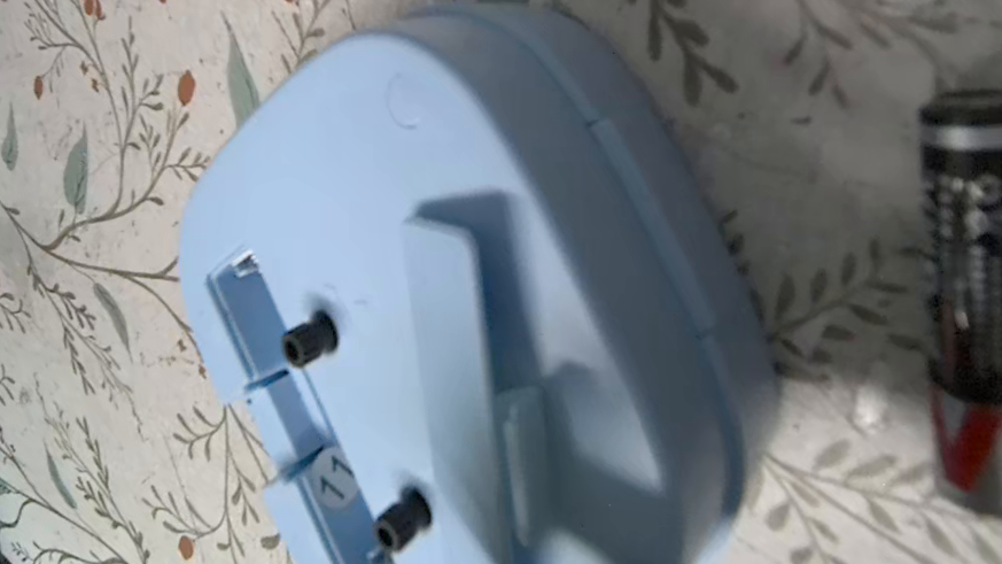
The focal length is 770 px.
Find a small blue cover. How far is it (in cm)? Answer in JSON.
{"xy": [455, 190], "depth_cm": 10.2}
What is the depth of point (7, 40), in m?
0.26
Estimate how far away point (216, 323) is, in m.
0.14
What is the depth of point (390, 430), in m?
0.12
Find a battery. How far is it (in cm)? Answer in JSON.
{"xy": [983, 128], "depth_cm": 8.7}
